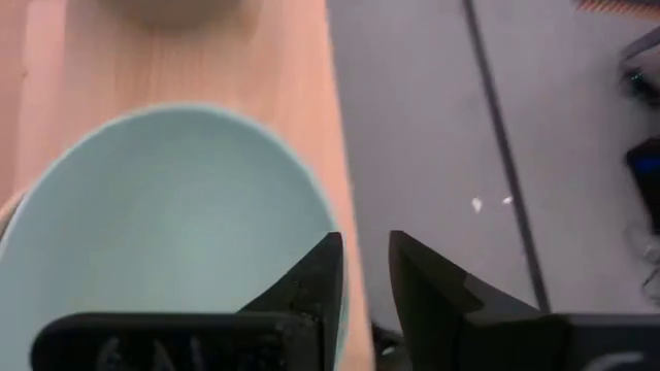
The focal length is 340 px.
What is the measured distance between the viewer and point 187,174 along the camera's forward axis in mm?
174

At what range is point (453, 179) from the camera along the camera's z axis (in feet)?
4.822

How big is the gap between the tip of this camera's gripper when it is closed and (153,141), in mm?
118

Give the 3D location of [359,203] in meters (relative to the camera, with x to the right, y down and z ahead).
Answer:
(0.115, 0.060, 1.326)

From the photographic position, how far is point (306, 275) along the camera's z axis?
73 mm

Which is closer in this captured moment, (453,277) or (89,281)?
(453,277)

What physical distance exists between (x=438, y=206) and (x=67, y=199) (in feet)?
4.570

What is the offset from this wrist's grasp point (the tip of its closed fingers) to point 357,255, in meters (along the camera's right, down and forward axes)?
(0.009, 0.031, 0.138)

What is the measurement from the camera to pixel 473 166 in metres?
1.517

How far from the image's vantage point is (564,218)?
1.575m

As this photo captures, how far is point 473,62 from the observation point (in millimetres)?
1679

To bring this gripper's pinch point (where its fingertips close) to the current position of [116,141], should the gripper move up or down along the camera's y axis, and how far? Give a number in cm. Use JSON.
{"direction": "up", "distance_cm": 4.0}

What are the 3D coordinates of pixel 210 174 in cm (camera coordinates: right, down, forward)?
(-6.2, -0.7, 17.5)

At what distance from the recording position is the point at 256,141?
16.2 centimetres

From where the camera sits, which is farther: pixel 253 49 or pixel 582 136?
pixel 582 136

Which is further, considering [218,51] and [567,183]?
[567,183]

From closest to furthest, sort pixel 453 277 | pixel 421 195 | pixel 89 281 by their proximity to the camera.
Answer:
pixel 453 277
pixel 89 281
pixel 421 195

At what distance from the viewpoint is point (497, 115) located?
5.347ft

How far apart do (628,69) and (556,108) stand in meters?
0.672

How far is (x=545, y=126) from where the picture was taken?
5.552ft

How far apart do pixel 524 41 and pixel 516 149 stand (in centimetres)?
67.0

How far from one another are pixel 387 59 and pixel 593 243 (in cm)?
131.6

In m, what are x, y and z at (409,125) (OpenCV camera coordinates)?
(0.354, -0.281, 1.484)

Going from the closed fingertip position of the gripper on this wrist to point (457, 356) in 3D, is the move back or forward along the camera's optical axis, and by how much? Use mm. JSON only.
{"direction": "back", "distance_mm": 49}

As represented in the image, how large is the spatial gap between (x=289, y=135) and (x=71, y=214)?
0.477ft

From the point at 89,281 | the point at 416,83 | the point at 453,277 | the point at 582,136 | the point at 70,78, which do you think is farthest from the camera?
the point at 582,136

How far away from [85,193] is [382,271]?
1208 millimetres
